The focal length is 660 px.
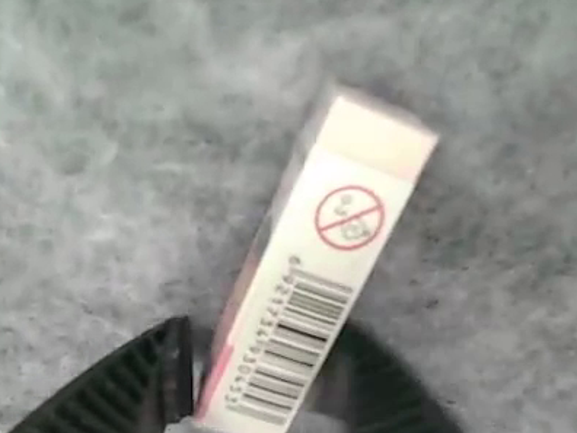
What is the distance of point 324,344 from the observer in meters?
0.11

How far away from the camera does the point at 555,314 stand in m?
0.12

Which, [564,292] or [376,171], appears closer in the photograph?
[376,171]

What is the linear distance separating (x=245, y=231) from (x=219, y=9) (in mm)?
36

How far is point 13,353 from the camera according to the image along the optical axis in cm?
12.0

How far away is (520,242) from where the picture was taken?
113mm

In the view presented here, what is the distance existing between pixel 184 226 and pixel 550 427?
0.08m

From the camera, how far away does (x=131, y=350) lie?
0.11 m

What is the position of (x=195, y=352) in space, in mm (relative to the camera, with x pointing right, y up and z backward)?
(-17, -25, -120)

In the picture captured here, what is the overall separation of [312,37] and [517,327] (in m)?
0.06

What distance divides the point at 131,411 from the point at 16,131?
0.05 m

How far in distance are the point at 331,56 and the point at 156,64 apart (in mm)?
27

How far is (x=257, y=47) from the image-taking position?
0.327 ft

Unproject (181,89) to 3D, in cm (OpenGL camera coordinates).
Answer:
(-1.7, 2.0, -10.2)

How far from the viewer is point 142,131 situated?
0.10 metres

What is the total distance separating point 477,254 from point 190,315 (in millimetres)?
51

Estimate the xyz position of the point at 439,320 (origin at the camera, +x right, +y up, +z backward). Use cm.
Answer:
(2.7, -1.9, -11.9)

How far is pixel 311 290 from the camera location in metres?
0.10

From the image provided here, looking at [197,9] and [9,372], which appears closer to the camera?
[197,9]

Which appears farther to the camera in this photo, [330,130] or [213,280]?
[213,280]

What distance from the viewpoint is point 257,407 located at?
4.51 inches
